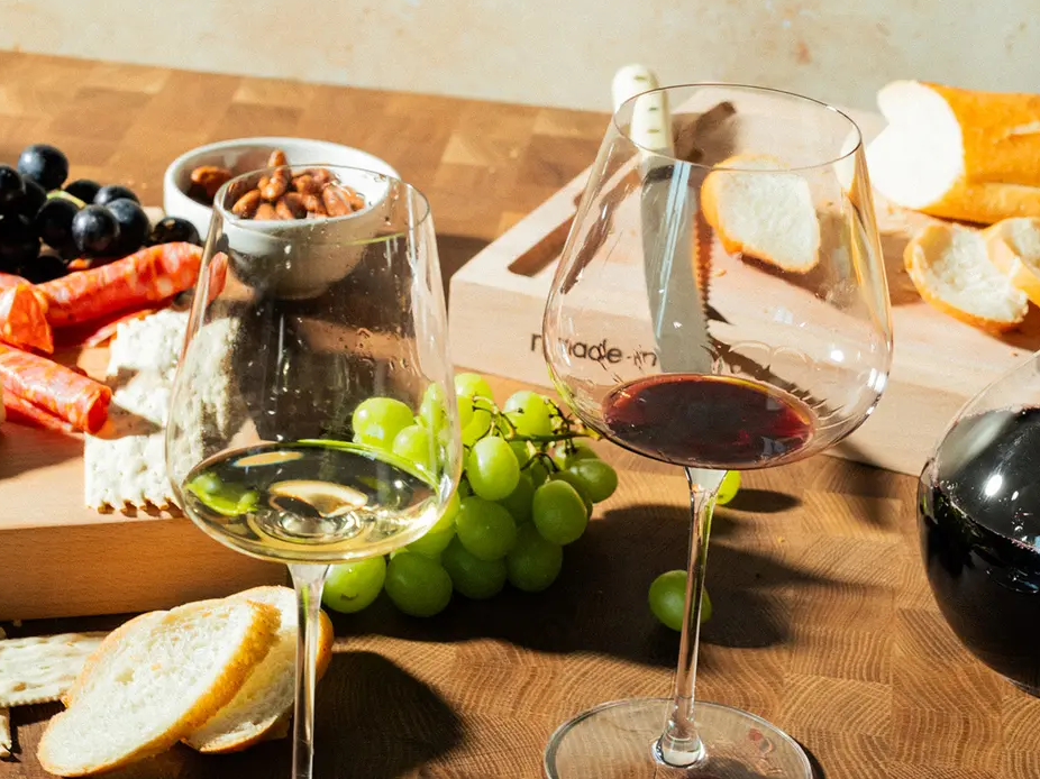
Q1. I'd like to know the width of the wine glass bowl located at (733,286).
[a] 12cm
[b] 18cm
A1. a

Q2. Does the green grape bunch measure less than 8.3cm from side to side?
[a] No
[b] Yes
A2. a

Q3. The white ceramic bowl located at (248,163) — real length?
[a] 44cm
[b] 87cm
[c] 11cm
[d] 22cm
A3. c

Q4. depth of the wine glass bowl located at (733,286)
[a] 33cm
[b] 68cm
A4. b

